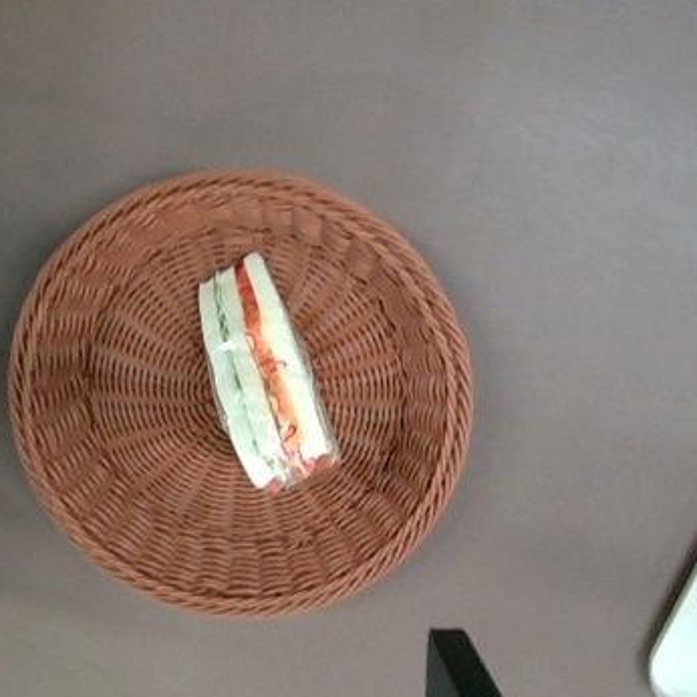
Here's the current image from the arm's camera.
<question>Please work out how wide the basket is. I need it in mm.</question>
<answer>292 millimeters</answer>
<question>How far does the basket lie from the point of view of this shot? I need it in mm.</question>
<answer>545 millimeters</answer>
